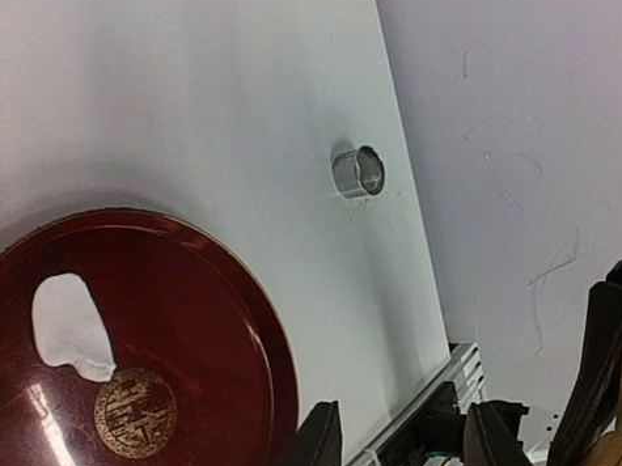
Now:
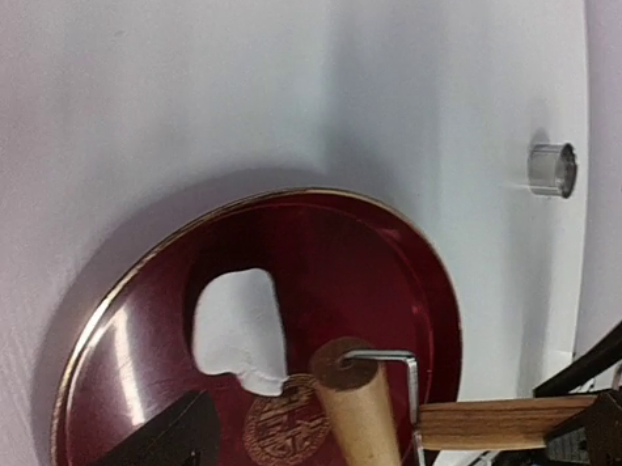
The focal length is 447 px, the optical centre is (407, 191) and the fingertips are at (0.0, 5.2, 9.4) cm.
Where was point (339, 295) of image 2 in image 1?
[155, 299]
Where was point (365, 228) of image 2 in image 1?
[168, 241]
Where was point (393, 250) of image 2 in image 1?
[200, 260]
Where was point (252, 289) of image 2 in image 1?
[70, 291]
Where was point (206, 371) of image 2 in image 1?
[49, 363]
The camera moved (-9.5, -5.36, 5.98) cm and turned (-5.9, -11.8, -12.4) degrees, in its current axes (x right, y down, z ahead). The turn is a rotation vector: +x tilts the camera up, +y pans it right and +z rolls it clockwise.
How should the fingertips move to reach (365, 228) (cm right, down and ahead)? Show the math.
Match in image 1: (168, 241)
Lens distortion: too large to triangulate
Estimated depth ≈ 28.9 cm
Right of the camera = (x - centre x) × depth / focal length = (365 - 407) × 28.9 / 447 = -2.7 cm
Down from the camera = (y - centre y) × depth / focal length = (228 - 191) × 28.9 / 447 = 2.4 cm
Offset = (right, down, depth) - fingertips = (-2.7, 2.4, 28.9) - (0.0, 5.2, 9.4) = (-2.7, -2.8, 19.5) cm
Between the fingers? no
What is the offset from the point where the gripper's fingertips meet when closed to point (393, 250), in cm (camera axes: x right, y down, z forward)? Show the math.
Match in image 1: (200, 260)
Lens distortion: too large to triangulate
Estimated depth ≈ 30.9 cm
Right of the camera = (x - centre x) × depth / focal length = (393 - 407) × 30.9 / 447 = -1.0 cm
Down from the camera = (y - centre y) × depth / focal length = (250 - 191) × 30.9 / 447 = 4.1 cm
Offset = (right, down, depth) - fingertips = (-1.0, 4.1, 30.9) - (0.0, 5.2, 9.4) = (-1.0, -1.1, 21.5) cm
Between the fingers? no
